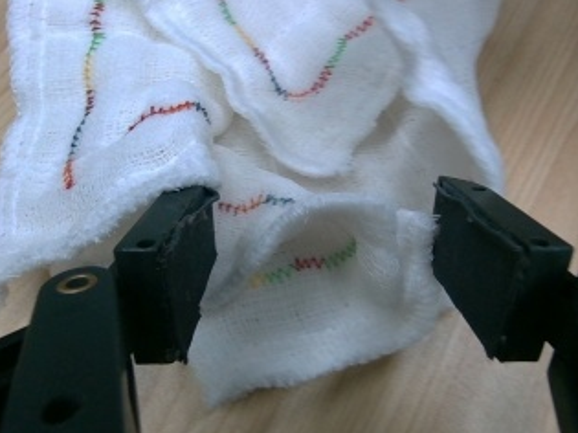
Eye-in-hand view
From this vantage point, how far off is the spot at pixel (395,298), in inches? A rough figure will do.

Approximately 4 inches.

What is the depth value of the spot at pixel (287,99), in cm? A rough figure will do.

Around 12 centimeters.

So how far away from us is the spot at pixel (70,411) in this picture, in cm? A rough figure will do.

Estimated at 5 centimeters.

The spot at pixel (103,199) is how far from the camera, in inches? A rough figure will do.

Depth: 4 inches.

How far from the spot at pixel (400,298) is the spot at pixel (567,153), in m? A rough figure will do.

They're about 0.10 meters apart.

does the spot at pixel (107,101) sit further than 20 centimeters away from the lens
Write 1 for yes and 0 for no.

0

